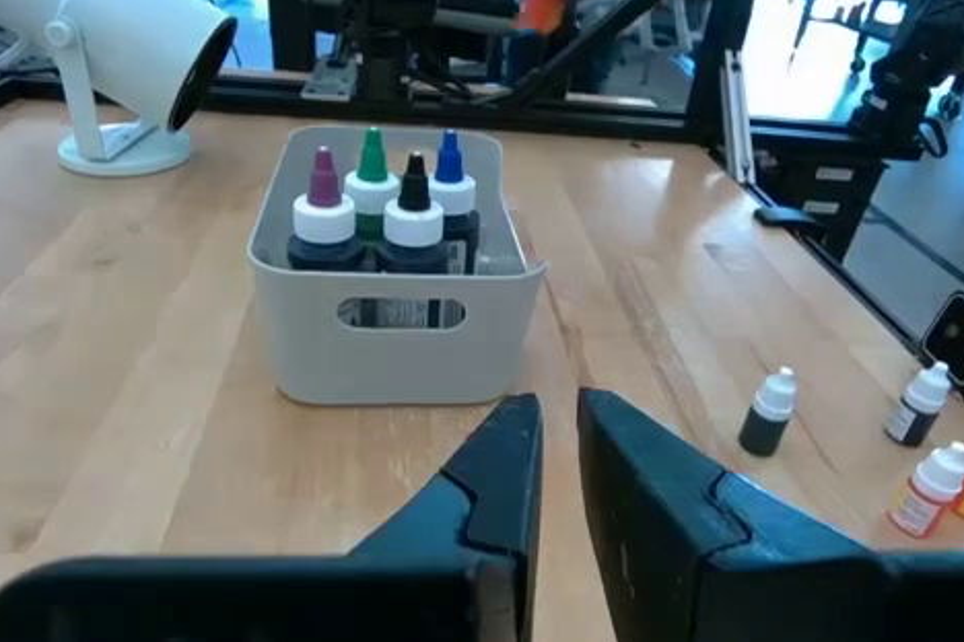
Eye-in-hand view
In the camera's view, which way, left or right, should the white ribbed cap at (x=415, y=229) be pushed to move it toward the gripper?
A. right
B. left
A
Which word, right or left, makes 'the white ribbed cap at (x=415, y=229) is not to the ___ of the gripper' false from the camera's view?
A. right
B. left
B
